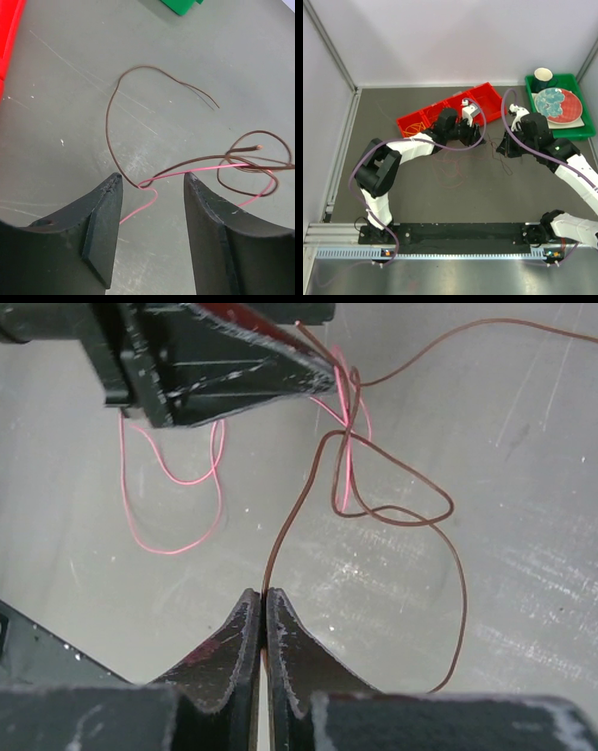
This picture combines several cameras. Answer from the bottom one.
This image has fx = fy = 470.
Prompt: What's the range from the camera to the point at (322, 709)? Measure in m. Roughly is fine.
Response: 0.03 m

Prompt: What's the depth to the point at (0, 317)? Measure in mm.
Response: 167 mm

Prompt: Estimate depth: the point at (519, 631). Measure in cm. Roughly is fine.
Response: 31 cm

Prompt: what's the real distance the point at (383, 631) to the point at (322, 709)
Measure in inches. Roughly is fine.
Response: 12 in

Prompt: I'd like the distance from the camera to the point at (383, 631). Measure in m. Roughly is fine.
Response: 0.34 m

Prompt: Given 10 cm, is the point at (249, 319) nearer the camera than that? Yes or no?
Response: No

